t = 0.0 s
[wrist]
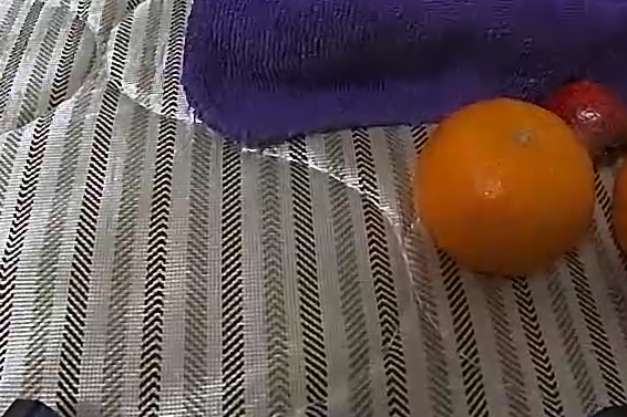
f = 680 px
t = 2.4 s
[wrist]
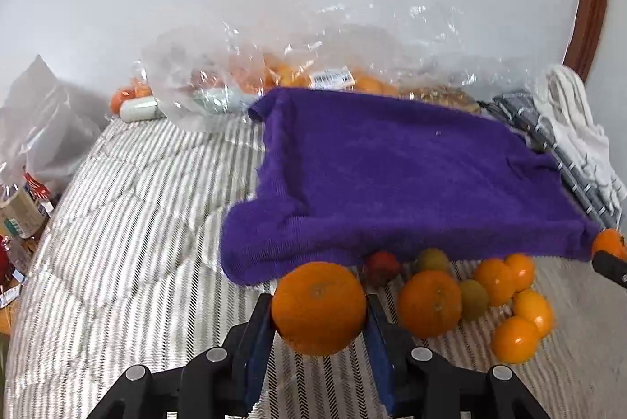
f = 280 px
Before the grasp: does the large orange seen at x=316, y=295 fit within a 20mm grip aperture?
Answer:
nope
